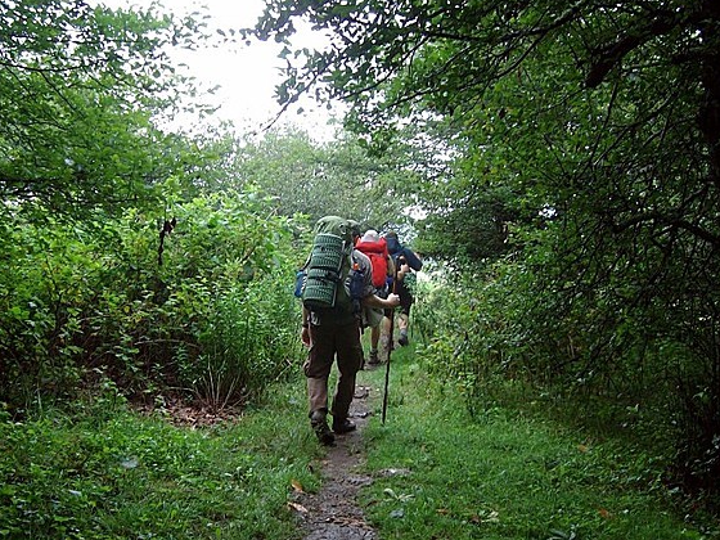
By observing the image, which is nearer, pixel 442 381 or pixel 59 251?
pixel 59 251

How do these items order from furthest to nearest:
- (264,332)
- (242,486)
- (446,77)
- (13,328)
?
(264,332)
(13,328)
(242,486)
(446,77)

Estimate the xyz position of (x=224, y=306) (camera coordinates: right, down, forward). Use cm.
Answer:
(-177, 48, 820)

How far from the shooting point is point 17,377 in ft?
20.3

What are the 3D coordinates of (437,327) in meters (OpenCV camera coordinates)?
(1.25, 0.94, 10.60)

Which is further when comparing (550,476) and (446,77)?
(550,476)

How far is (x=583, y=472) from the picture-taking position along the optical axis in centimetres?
581

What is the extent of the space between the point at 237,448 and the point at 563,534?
3150 millimetres

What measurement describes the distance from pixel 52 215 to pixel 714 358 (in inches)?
210

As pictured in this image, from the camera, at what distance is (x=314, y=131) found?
113 ft

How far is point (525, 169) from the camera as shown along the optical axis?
5533 mm

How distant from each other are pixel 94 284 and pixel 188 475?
11.4 ft

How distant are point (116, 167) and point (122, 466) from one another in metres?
2.44

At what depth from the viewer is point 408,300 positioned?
12.6 metres

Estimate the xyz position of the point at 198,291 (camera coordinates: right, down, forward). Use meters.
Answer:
(-2.14, 0.28, 8.31)

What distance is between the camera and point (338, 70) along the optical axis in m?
3.68

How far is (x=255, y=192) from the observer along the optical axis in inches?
434

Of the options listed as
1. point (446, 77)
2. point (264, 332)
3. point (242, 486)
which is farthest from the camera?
point (264, 332)

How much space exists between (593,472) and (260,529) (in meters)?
3.04

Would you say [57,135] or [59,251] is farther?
[59,251]

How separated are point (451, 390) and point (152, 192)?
529 cm

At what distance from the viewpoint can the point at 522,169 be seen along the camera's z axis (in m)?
5.56

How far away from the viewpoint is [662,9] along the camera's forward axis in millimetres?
4253
